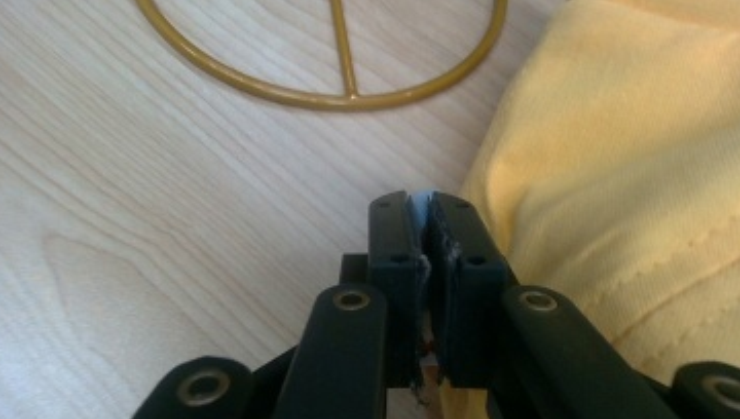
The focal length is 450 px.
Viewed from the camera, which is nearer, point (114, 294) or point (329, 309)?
point (329, 309)

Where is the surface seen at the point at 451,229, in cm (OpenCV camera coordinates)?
(1.6, 0.4, 9.0)

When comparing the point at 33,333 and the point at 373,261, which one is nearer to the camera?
the point at 373,261

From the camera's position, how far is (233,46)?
0.164 meters

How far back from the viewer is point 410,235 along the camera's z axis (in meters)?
0.090

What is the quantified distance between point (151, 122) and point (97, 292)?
57mm

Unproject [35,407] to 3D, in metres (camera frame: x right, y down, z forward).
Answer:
(-0.084, 0.050, 0.113)

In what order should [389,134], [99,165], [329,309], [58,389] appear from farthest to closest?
[389,134] → [99,165] → [58,389] → [329,309]

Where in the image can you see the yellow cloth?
(679, 171)

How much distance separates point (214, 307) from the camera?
13.0 centimetres

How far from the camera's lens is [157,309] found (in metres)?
0.127

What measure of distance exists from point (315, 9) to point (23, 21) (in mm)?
101

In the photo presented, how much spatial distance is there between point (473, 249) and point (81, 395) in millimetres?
108

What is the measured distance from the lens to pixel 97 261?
12.8 centimetres

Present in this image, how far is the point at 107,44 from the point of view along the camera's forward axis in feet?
0.509

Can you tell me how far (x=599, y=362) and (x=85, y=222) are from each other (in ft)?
0.449

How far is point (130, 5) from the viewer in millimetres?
163

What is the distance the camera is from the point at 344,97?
0.161m
